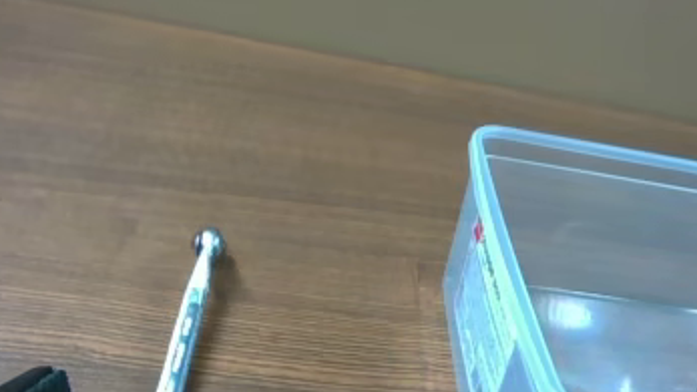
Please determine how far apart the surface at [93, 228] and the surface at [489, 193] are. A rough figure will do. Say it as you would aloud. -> two hundred fifteen millimetres
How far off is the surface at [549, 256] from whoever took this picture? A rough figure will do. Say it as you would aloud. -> three hundred sixty-six millimetres
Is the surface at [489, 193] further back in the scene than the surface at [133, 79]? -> no
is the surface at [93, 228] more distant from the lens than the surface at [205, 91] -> no
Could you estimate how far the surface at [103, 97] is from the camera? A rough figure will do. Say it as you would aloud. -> four hundred sixty-nine millimetres
